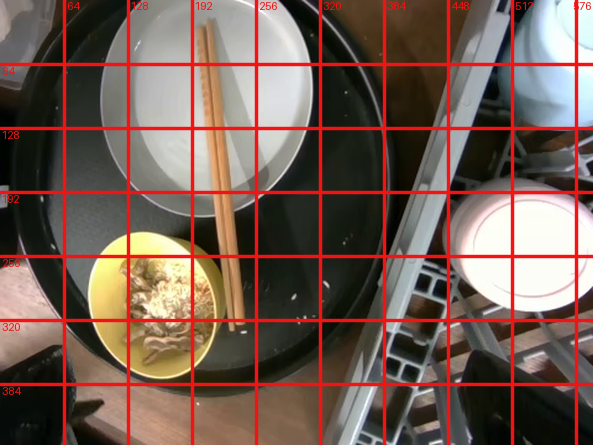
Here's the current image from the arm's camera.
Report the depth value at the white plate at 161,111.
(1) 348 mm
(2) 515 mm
1
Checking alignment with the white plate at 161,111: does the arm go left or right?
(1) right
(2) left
2
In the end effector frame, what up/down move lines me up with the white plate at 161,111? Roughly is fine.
up 14 mm
